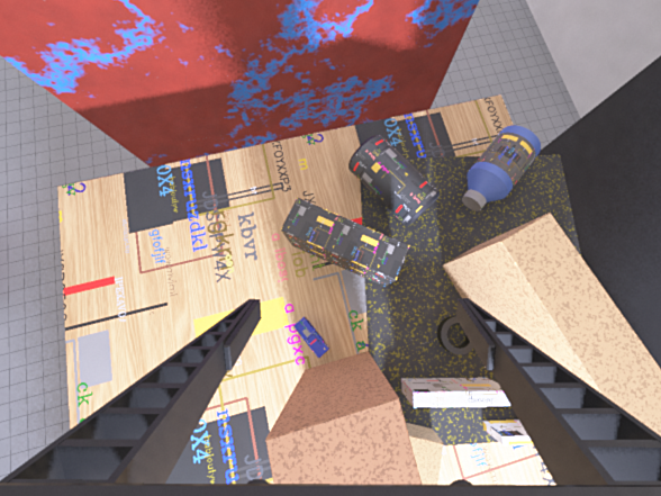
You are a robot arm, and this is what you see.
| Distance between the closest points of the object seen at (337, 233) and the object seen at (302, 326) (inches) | 3.1 inches |
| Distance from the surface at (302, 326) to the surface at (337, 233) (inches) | 5.6 inches |
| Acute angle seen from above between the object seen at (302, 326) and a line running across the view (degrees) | 51 degrees |
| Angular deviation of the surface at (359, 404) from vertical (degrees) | 1 degree |
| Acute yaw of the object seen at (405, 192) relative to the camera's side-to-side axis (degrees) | 47 degrees |
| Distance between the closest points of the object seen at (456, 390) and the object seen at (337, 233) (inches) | 4.8 inches |
